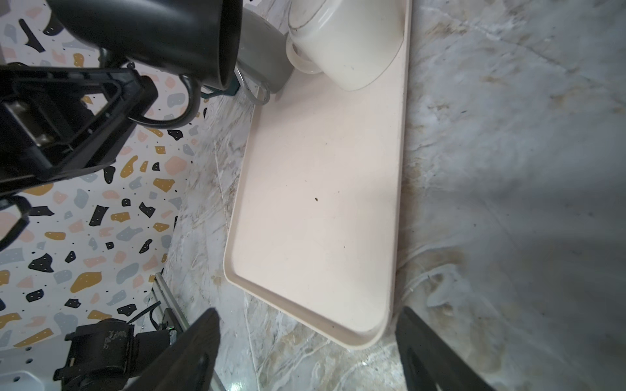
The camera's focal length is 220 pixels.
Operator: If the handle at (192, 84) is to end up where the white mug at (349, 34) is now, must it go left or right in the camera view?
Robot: right
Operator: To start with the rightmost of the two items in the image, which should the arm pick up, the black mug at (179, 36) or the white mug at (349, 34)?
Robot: the white mug
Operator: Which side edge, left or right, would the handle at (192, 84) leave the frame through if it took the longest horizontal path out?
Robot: right
